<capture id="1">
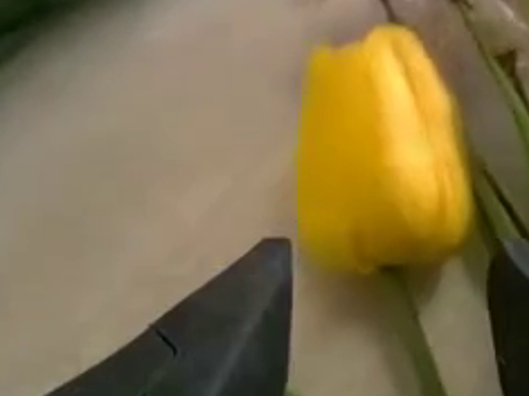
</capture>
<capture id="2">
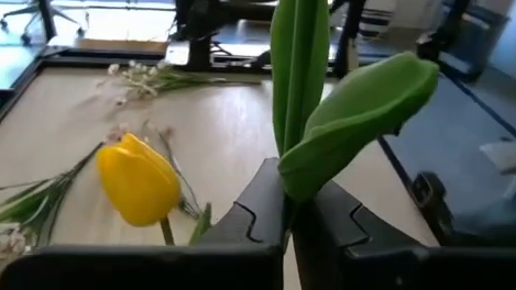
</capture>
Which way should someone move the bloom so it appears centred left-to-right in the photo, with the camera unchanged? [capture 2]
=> right
